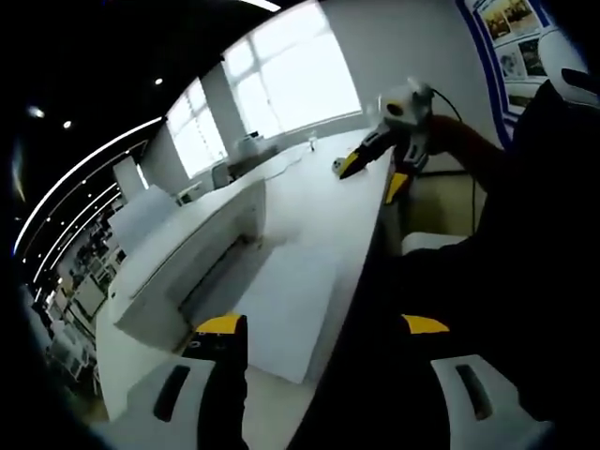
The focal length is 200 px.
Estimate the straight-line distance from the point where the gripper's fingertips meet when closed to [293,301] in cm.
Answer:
12.0

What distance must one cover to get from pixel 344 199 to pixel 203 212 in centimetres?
34.5

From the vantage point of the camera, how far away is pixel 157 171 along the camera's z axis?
4.03 meters

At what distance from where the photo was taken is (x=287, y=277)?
274mm

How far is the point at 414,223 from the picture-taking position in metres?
1.50

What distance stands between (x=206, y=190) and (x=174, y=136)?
5.724ft

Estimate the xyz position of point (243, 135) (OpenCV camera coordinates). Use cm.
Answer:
(-118.0, -143.2, 272.9)

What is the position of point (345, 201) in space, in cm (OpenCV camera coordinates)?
(7.1, -6.5, 50.7)

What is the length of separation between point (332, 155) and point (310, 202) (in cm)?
56.0

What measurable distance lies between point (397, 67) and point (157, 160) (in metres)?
5.63

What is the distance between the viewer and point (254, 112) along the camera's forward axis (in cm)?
245.5

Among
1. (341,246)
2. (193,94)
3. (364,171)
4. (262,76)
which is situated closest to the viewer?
(341,246)

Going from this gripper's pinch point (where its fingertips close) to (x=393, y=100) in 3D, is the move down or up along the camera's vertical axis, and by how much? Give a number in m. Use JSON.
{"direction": "up", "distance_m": 0.232}

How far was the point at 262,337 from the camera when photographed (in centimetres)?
20.1

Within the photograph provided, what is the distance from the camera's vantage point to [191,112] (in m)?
2.73

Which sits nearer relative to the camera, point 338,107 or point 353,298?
point 353,298

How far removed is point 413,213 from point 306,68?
6.923ft

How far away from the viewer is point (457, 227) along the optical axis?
1.27 metres

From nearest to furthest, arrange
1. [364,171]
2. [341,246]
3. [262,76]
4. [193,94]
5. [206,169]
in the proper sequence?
[341,246] → [364,171] → [262,76] → [193,94] → [206,169]

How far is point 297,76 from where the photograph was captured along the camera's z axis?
197.3 centimetres

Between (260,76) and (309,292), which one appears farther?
(260,76)

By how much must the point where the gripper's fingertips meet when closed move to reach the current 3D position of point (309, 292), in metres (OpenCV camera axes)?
(-0.008, 0.031, 0.111)

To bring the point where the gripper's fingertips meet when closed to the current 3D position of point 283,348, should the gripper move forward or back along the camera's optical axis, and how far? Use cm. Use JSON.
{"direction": "forward", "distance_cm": 5.8}

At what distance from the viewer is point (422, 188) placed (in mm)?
1903

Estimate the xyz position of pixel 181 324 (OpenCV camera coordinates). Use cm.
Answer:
(-24.2, 17.5, 25.5)

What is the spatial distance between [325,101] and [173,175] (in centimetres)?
407.4

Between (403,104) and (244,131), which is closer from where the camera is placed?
(403,104)
